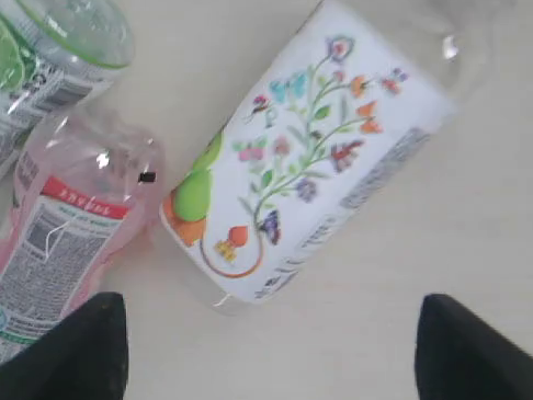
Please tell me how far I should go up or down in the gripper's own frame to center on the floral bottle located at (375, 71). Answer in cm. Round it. The gripper should go 4 centimeters up.
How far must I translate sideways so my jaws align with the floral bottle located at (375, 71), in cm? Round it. Probably 4 centimeters right.
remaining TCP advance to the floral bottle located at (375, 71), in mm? Looks like 78 millimeters.
